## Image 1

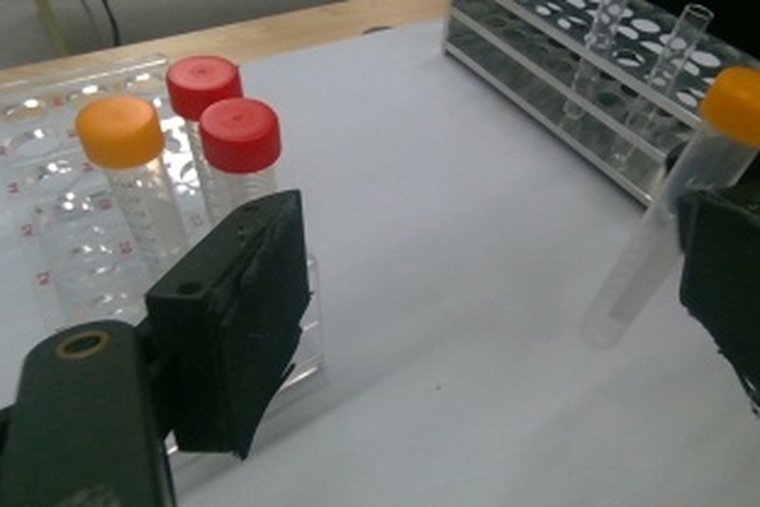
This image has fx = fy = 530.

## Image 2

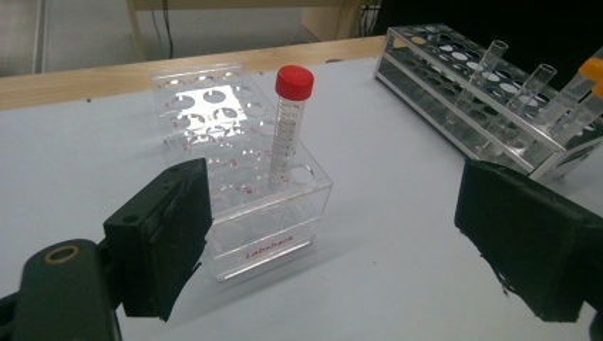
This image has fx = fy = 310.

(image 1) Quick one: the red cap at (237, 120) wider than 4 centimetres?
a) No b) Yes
a) No

